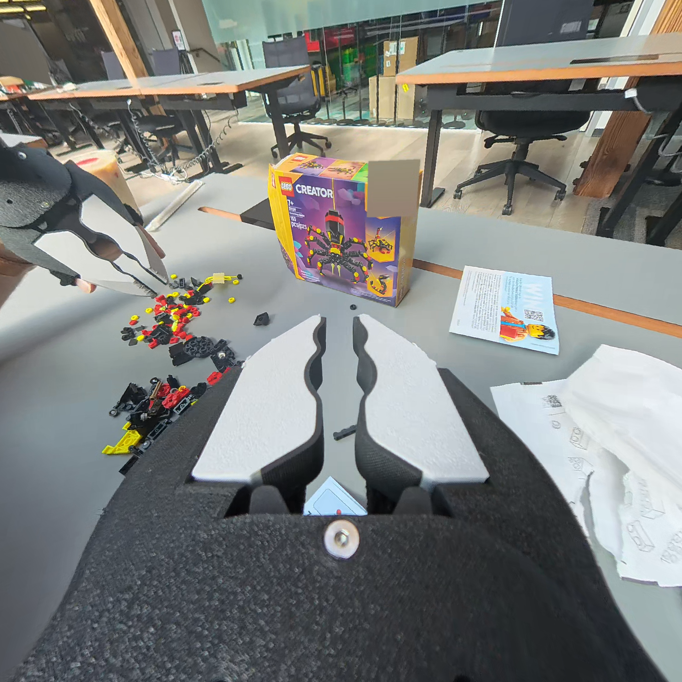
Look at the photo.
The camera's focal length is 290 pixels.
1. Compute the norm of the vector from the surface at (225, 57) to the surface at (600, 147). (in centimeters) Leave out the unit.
502.4
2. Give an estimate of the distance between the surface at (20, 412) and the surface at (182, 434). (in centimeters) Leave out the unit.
38.5
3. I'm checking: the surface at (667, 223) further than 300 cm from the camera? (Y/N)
N
